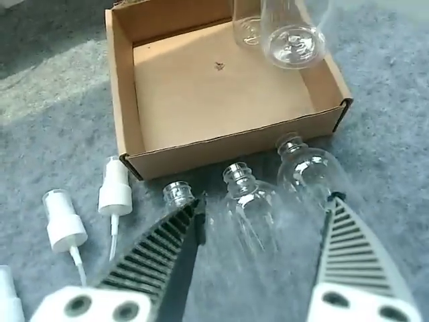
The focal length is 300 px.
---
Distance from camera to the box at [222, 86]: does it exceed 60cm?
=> no
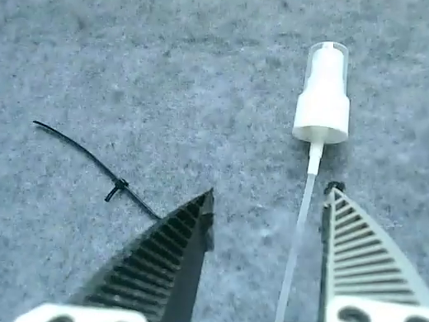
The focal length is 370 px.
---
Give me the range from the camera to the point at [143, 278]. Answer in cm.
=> The distance from the camera to the point at [143, 278] is 9.5cm.
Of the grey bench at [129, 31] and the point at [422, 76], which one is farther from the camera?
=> Measured from the camera, the farther of the point at [422, 76] and the grey bench at [129, 31] is the grey bench at [129, 31].
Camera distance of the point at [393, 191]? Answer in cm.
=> The point at [393, 191] sits 15.0cm from the camera.
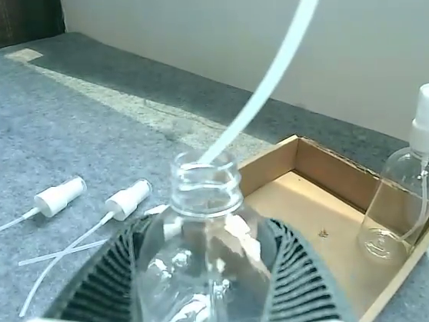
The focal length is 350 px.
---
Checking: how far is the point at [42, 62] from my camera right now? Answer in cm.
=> The camera sees the point at [42, 62] at a depth of 58.7cm.
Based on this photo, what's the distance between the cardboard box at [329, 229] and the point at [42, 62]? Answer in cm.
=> Going straight from the cardboard box at [329, 229] to the point at [42, 62] covers 53.1cm.
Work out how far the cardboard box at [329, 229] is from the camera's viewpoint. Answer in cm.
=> From where the picture was taken, the cardboard box at [329, 229] is about 30.7cm away.
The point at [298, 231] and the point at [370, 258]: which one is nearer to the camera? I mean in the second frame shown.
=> Of the two, the point at [298, 231] and the point at [370, 258], the one nearest the camera is the point at [370, 258].
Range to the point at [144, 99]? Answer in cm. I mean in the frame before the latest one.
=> The distance from the camera to the point at [144, 99] is 20.4cm.
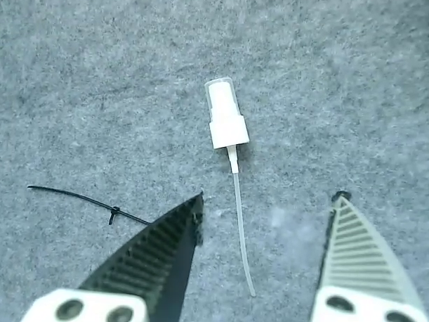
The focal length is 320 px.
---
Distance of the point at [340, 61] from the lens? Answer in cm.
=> In this image, the depth of the point at [340, 61] is roughly 18.7cm.
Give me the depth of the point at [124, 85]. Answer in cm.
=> The point at [124, 85] appears at a camera distance of 22.0cm.
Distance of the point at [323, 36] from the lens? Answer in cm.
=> The camera sees the point at [323, 36] at a depth of 18.8cm.
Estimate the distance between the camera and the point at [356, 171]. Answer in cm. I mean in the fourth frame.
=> The camera sees the point at [356, 171] at a depth of 19.3cm.
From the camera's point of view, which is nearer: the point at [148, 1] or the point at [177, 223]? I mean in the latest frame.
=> Of the point at [177, 223] and the point at [148, 1], the one nearer the lens is the point at [177, 223].
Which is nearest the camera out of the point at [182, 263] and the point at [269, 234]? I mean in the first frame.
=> Between the point at [182, 263] and the point at [269, 234], the one more in the foreground is the point at [182, 263].
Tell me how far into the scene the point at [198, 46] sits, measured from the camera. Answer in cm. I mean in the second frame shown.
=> The distance from the camera to the point at [198, 46] is 20.1cm.
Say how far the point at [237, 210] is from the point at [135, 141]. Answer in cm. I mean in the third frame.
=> The estimated distance from the point at [135, 141] to the point at [237, 210] is 32.3cm.
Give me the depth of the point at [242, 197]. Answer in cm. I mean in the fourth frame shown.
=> From the lens, the point at [242, 197] is about 21.1cm away.
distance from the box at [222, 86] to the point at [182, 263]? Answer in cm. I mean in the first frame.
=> Measured in 3D, the distance from the box at [222, 86] to the point at [182, 263] is 18.1cm.
